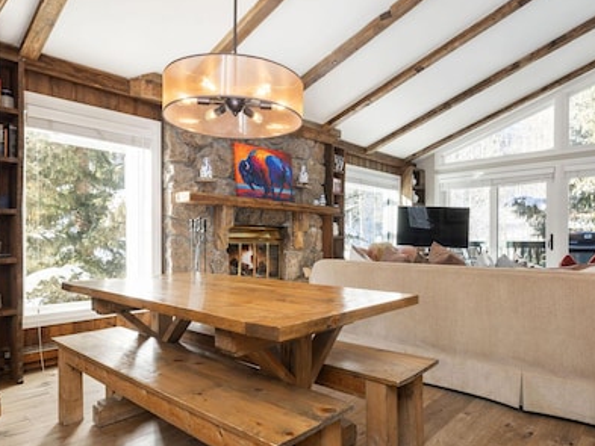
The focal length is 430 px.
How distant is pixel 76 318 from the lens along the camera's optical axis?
3610mm

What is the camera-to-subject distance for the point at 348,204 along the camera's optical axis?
268 inches

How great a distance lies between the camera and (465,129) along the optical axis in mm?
7015

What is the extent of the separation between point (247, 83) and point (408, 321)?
1.68 metres

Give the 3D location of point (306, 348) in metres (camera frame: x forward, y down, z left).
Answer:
(1.65, 0.49, -0.04)

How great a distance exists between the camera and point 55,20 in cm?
298

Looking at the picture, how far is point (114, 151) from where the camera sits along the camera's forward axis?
402cm

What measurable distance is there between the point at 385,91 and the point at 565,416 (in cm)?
416

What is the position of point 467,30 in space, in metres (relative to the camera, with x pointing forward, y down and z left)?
(4.62, -2.05, -1.82)

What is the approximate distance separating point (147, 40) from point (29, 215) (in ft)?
5.46

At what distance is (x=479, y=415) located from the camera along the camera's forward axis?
217 centimetres

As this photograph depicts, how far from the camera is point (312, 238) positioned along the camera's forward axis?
222 inches

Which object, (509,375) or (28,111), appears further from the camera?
(28,111)

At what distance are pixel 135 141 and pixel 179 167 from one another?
1.44 ft

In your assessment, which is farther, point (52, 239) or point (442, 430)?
point (52, 239)

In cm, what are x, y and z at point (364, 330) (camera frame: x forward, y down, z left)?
(295, 75, -47)

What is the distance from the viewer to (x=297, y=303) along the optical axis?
160 cm

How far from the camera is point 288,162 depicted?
529 centimetres

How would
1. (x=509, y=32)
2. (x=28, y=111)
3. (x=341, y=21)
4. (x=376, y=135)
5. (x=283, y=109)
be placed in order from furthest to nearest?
1. (x=376, y=135)
2. (x=509, y=32)
3. (x=341, y=21)
4. (x=28, y=111)
5. (x=283, y=109)

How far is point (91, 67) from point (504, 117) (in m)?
5.92

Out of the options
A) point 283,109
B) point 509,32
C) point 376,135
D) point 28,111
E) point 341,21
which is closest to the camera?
point 283,109

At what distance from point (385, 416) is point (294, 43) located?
11.9ft
